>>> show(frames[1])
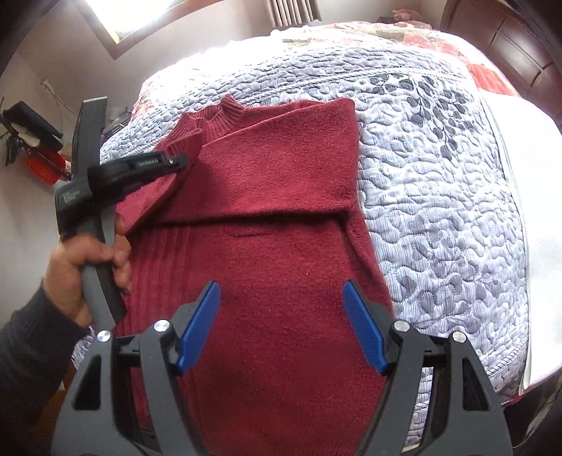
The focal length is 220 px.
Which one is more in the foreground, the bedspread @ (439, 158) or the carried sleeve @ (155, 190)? The bedspread
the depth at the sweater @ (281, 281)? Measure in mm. 226 millimetres
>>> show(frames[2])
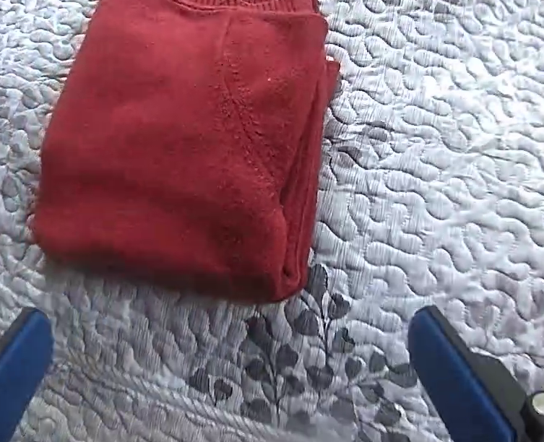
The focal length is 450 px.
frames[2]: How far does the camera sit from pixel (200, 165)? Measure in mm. 327 millimetres
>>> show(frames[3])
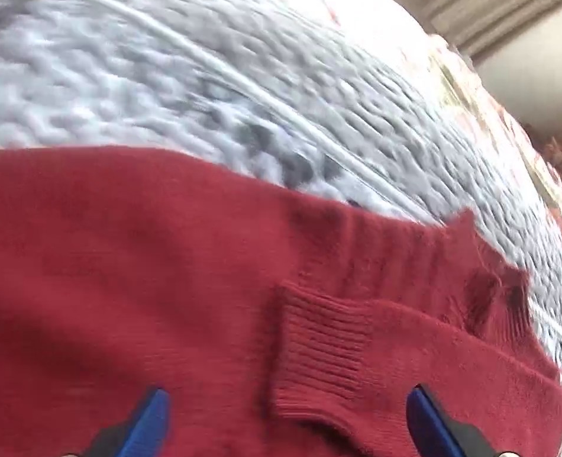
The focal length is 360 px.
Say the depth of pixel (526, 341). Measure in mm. 309 millimetres
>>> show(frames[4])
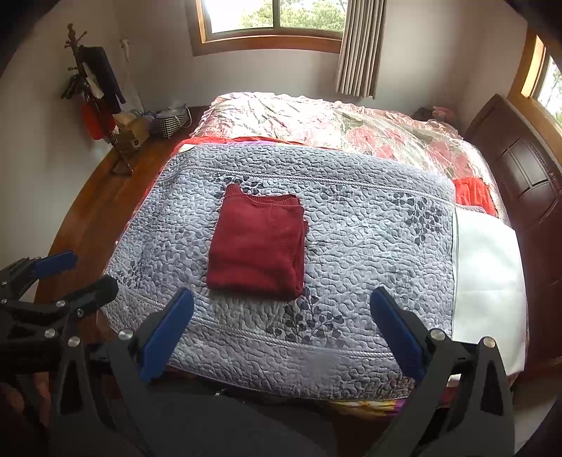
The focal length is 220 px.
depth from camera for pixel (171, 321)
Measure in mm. 93 millimetres
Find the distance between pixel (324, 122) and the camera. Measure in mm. 1214 millimetres
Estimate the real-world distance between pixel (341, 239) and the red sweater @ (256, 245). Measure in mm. 232 millimetres
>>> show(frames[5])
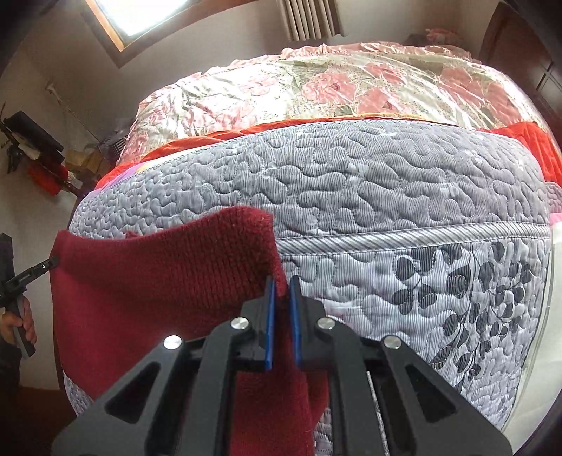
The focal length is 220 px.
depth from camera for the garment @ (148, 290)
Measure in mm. 138 millimetres
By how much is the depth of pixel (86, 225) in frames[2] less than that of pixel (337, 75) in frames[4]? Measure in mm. 1084 millimetres
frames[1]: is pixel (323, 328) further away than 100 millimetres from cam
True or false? True
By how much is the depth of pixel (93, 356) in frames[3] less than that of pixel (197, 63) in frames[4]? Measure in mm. 1416 millimetres
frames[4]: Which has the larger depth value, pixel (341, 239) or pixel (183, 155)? Pixel (183, 155)
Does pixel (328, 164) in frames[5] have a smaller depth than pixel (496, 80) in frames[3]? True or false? True
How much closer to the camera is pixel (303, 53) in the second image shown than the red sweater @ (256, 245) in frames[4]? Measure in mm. 171 millimetres
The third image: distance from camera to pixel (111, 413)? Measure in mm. 123 millimetres
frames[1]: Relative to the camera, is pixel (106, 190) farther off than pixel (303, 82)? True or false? False
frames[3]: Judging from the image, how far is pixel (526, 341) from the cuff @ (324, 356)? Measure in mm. 264 millimetres
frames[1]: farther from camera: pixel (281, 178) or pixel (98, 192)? Pixel (281, 178)
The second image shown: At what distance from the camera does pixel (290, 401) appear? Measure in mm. 342 millimetres
